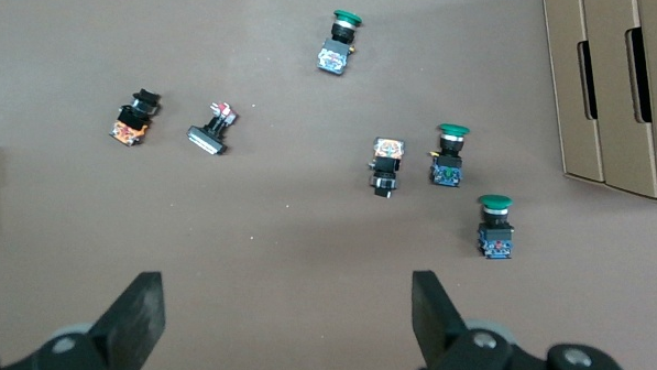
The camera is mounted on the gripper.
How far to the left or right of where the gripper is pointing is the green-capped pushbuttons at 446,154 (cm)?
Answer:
18.6 to the right
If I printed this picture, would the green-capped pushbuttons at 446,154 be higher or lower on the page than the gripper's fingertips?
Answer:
Higher
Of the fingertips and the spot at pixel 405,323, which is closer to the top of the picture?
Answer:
The fingertips
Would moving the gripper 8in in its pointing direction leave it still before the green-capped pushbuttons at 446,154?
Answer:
Yes
